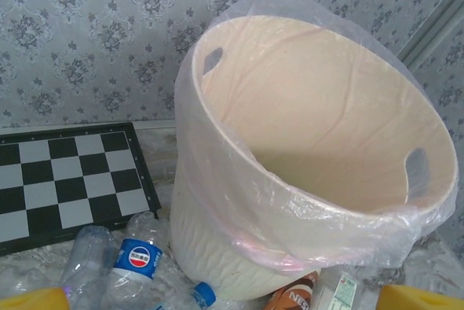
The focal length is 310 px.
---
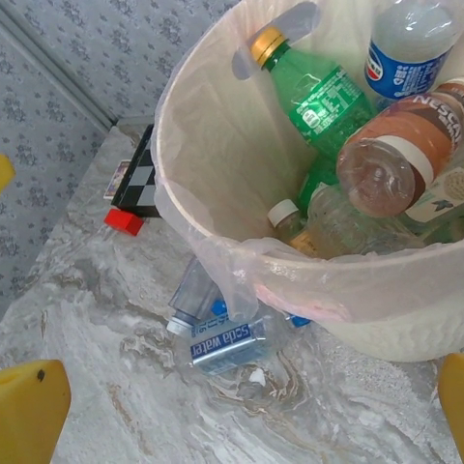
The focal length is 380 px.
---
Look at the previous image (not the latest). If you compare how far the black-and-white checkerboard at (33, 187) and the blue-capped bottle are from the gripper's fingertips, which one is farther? The black-and-white checkerboard.
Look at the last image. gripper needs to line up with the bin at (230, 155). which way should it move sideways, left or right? Left.
